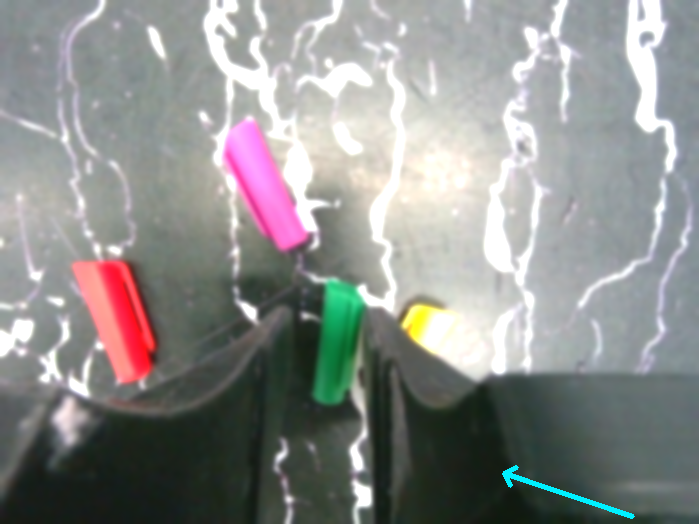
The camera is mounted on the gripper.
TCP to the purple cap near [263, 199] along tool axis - 2 cm
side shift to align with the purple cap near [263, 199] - left by 2 cm
